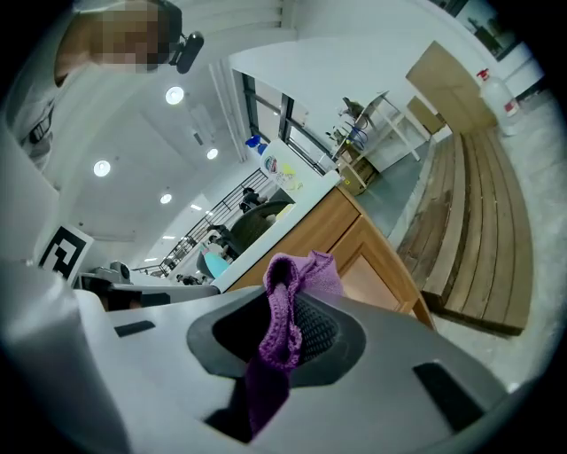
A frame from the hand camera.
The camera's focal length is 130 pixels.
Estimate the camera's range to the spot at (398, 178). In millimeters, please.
1098 mm
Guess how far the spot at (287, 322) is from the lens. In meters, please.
0.083 m
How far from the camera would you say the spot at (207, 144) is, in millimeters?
4499 mm
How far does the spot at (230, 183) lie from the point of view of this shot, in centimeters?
597.9 cm
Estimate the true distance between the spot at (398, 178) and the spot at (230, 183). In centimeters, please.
623.1 cm
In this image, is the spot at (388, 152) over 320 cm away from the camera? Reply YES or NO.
NO
